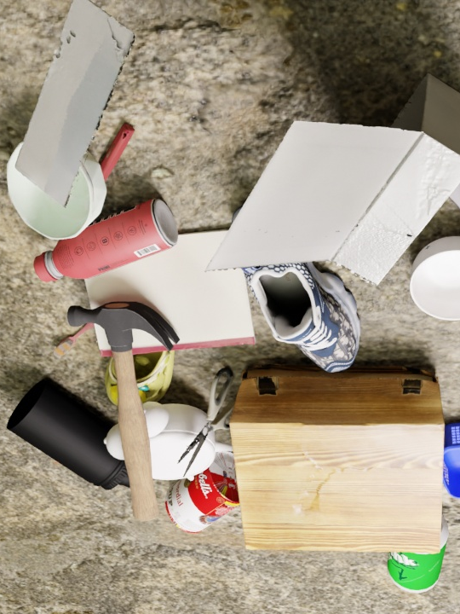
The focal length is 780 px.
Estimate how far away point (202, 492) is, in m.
1.175
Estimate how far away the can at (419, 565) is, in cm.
125.8
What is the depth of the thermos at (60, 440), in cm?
117.0
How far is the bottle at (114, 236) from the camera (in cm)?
94.2
